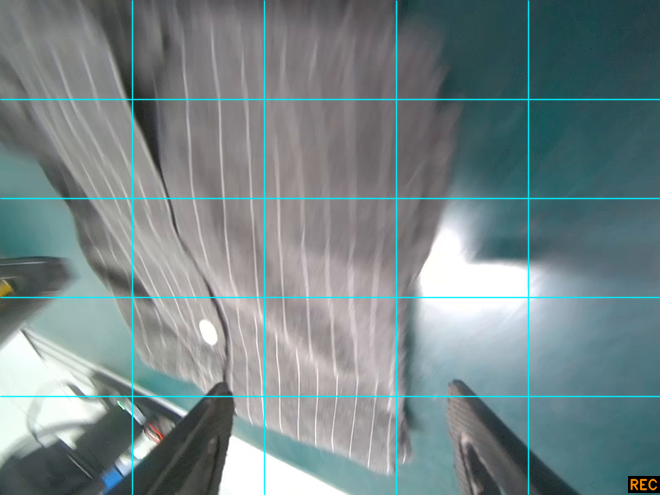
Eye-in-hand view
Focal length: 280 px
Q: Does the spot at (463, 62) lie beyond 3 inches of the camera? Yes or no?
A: yes
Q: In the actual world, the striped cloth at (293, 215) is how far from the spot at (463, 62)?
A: 3.4 inches
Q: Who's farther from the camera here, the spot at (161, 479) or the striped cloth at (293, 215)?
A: the striped cloth at (293, 215)
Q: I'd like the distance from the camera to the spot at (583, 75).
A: 3.2 inches
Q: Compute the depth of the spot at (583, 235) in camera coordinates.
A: 3.9 inches
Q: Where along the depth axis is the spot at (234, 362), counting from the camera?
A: 8.8 inches
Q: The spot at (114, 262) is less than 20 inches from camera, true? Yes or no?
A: yes
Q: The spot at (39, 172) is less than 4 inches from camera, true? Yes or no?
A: no
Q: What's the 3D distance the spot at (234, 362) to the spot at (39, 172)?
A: 8.5 inches
